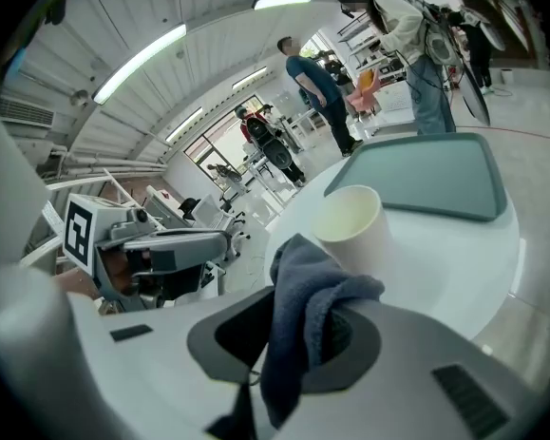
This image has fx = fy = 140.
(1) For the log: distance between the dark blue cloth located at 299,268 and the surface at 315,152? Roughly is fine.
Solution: 3.1 m
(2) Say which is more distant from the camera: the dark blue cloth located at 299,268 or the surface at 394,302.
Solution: the surface at 394,302
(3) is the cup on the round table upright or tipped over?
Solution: the cup is standing upright.
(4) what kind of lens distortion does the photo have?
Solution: strong fisheye curving, with dark corners
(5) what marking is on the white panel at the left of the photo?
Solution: it has a black and white square marker, like a fiducial tag.
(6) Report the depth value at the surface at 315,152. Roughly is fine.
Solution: 2.7 m
